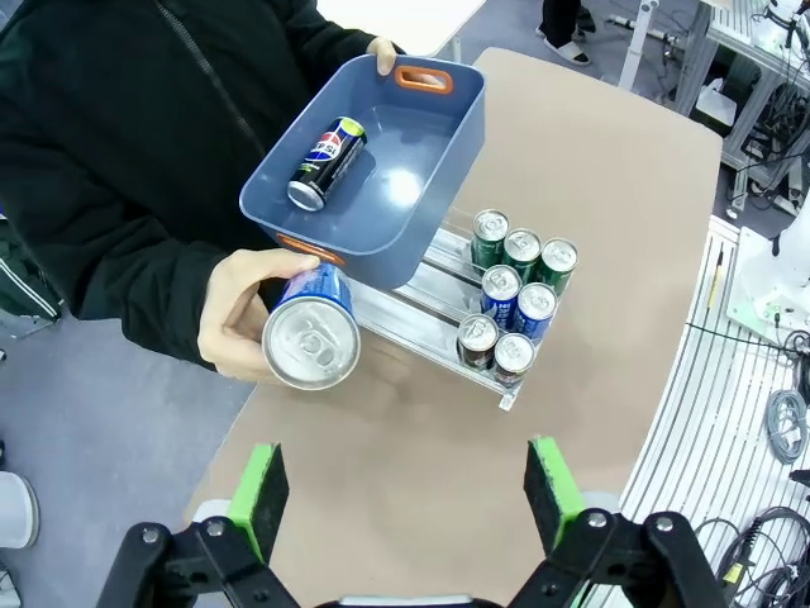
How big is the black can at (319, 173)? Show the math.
Actual size ≈ 12.7 cm
Opposite edges: (298, 206), (355, 120)
Size in the image = √((355 − 298)² + (206 − 120)²) = 103 px
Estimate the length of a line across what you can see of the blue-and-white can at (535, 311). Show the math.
Actual size ≈ 4.8 cm
Opposite edges: (517, 303), (551, 318)
Size in the image = √((551 − 517)² + (318 − 303)²) = 37 px
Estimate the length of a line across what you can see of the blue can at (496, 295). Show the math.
Actual size ≈ 4.5 cm
Opposite edges: (483, 293), (516, 300)
Size in the image = √((516 − 483)² + (300 − 293)²) = 34 px
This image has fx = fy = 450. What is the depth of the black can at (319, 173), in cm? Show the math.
Depth = focal length × actual size / size in the image = 450 × 12.7 / 103 = 55.5 cm
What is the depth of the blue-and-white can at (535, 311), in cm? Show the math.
Depth = focal length × actual size / size in the image = 450 × 4.8 / 37 = 58.4 cm
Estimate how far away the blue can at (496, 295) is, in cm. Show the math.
Depth = focal length × actual size / size in the image = 450 × 4.5 / 34 = 59.6 cm
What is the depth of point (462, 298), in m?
0.733
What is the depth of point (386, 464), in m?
0.657
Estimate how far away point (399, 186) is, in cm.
54.3
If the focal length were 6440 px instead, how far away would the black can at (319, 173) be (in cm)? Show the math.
Depth = focal length × actual size / size in the image = 6440 × 12.7 / 103 = 794.1 cm
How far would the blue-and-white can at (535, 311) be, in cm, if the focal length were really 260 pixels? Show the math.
Depth = focal length × actual size / size in the image = 260 × 4.8 / 37 = 33.7 cm
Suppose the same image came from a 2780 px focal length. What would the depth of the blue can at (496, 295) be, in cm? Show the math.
Depth = focal length × actual size / size in the image = 2780 × 4.5 / 34 = 367.9 cm
